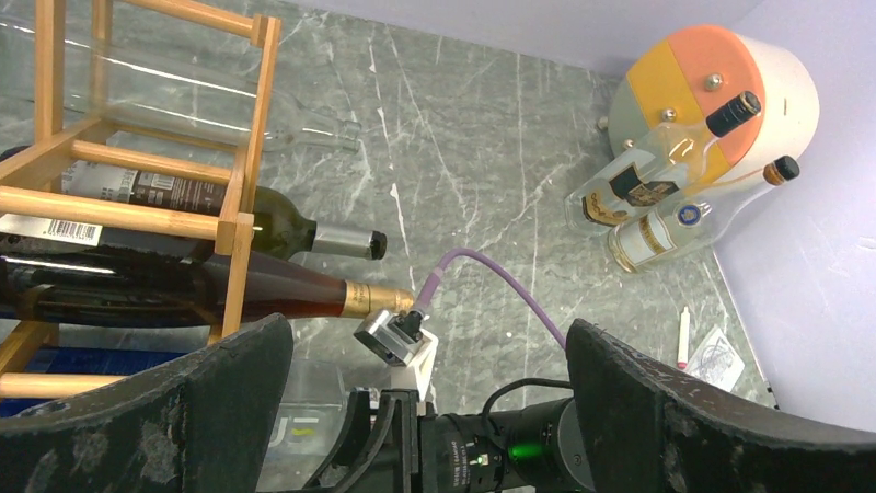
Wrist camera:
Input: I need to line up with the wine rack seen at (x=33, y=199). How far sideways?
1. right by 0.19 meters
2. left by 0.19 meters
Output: 2
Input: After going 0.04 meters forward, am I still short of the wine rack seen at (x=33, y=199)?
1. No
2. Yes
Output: 2
